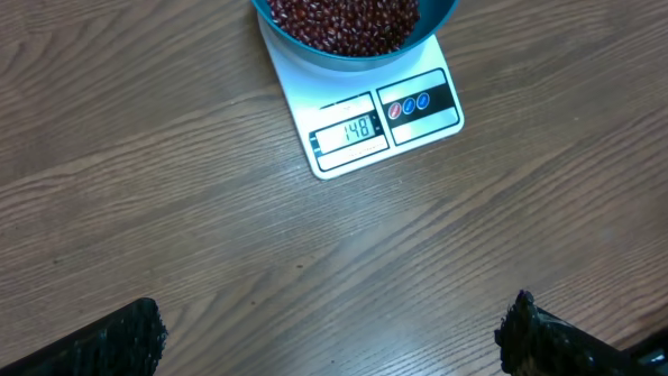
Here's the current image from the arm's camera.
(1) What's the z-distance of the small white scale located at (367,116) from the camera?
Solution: 0.336 m.
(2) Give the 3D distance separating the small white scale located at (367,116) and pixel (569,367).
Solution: 0.283 m.
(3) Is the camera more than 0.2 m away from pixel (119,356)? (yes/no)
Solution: No.
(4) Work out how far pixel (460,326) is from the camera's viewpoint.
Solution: 0.340 m.
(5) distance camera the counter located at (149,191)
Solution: 0.335 m.
